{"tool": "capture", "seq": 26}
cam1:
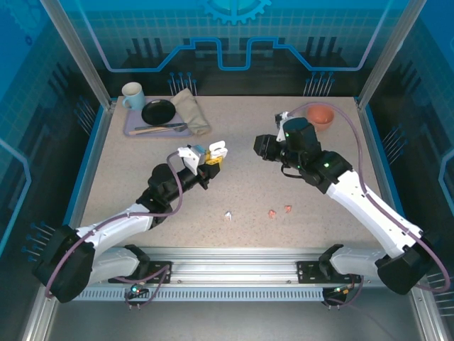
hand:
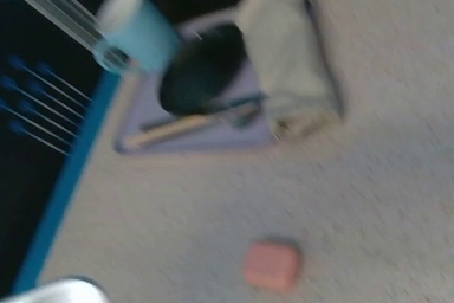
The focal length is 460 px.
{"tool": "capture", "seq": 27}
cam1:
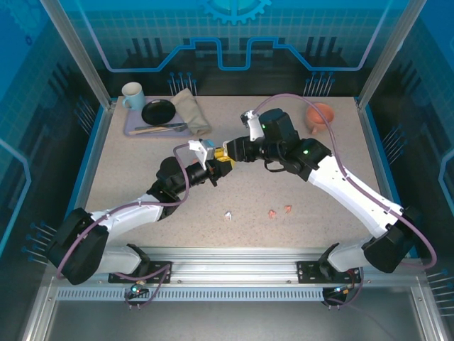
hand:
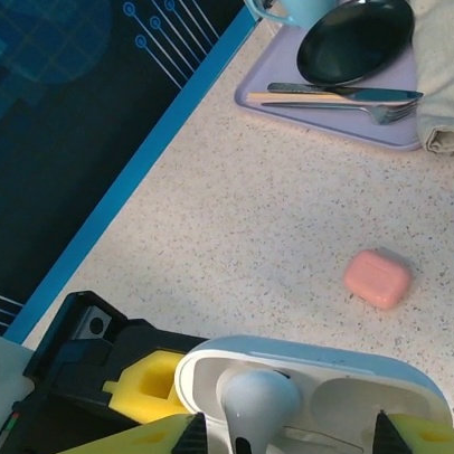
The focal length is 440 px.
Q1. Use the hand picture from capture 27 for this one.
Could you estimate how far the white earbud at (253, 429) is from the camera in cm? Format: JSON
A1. {"value_cm": 9}

